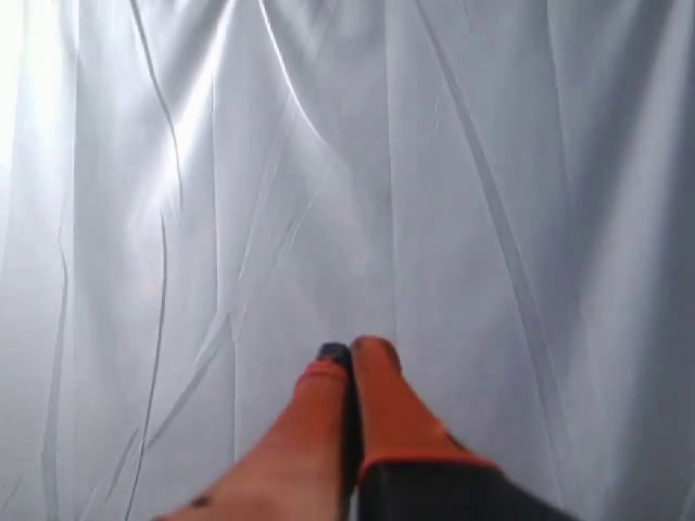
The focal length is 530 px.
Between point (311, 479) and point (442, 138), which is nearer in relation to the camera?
point (311, 479)

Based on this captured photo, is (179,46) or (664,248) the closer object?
(664,248)

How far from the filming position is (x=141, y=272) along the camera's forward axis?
2.693 feet

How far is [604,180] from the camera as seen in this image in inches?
28.55

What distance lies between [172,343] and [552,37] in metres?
0.700

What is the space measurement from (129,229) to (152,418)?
0.938 feet

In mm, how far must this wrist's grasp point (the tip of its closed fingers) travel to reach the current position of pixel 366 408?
31

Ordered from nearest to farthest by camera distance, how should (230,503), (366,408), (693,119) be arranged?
(230,503), (366,408), (693,119)

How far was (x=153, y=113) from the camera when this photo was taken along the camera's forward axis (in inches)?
32.92

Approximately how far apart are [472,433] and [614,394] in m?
0.190

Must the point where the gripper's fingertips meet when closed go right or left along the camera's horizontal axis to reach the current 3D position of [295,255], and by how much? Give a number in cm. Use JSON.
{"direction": "left", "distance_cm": 7.5}

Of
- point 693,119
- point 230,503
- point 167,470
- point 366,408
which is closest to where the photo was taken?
point 230,503

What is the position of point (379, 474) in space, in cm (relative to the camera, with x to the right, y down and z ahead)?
(0.4, 3.1, 7.0)

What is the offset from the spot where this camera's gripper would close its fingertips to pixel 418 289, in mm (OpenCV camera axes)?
(100, 39, 629)

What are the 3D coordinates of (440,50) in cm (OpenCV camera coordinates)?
(13.5, -26.8, 77.0)

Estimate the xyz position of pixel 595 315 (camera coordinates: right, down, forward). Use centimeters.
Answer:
(33.1, 10.3, 71.5)

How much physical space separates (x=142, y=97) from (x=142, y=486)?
0.587m

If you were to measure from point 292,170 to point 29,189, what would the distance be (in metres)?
0.425

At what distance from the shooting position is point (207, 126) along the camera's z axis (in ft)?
2.695

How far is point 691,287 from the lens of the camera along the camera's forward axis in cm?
69.2

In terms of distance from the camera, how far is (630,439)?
700mm

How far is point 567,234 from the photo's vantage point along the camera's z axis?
28.66 inches

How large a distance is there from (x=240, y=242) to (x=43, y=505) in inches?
19.46

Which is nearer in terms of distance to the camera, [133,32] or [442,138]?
[442,138]

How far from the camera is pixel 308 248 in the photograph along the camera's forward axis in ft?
2.570

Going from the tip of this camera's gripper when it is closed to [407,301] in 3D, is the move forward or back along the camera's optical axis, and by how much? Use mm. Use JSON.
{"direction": "forward", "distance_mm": 630}

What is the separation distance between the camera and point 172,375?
80.2cm
